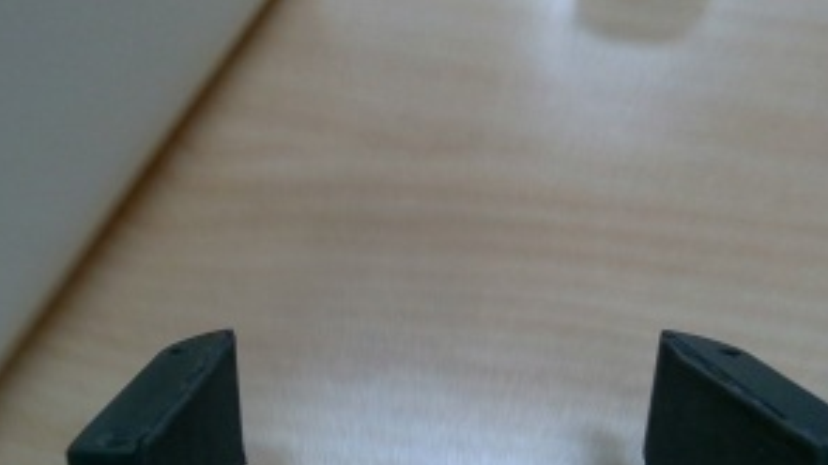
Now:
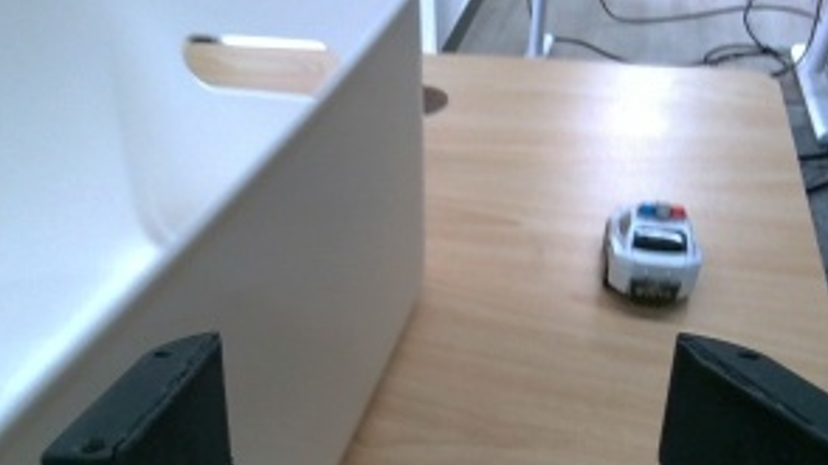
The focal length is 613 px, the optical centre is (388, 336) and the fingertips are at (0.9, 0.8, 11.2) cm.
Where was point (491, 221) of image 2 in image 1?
out of view
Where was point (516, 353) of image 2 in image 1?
[452, 32]
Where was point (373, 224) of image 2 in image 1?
out of view
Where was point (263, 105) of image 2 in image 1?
out of view
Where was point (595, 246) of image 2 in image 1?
out of view
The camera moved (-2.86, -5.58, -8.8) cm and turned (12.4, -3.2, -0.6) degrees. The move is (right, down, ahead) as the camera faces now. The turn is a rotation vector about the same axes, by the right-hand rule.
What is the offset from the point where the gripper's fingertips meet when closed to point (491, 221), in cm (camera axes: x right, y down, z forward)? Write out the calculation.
Match in image 1: out of view, so can't triangulate
Depth by eye ~ 34.6 cm
Right of the camera = (x - centre x) * depth / focal length = (491 - 388) * 34.6 / 613 = 5.8 cm
Down from the camera = (y - centre y) * depth / focal length = (221 - 336) * 34.6 / 613 = -6.5 cm
Offset = (right, down, depth) - fingertips = (5.8, -6.5, 34.6) - (0.9, 0.8, 11.2) = (4.9, -7.3, 23.4) cm
Between the fingers? no
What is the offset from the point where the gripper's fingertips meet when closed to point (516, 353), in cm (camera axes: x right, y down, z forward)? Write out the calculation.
Match in image 1: (452, 32)
Lens distortion: small
Without the rotation = (452, 32) rotated by (-12.4, 3.2, 0.6) degrees = (483, 183)
Shift in y = 183 - 353 = -170 px
Pixels from centre = 183 - 336 = -153 px
Depth = (focal length * move down - pixels from centre * move ahead) / shift = (613 * (-5.58) - (-153) * (-8.8)) / (-170) = (-3420.54 - 1346.4) / (-170) = -4766.94 / (-170) = 28.0 cm
Right of the camera = (x - centre x) * depth / focal length = (516 - 388) * 28.0 / 613 = 5.8 cm
Down from the camera = (y - centre y) * depth / focal length = (353 - 336) * 28.0 / 613 = 0.8 cm
Offset = (right, down, depth) - fingertips = (5.8, 0.8, 28.0) - (0.9, 0.8, 11.2) = (4.9, 0.0, 16.8) cm
Between the fingers? no
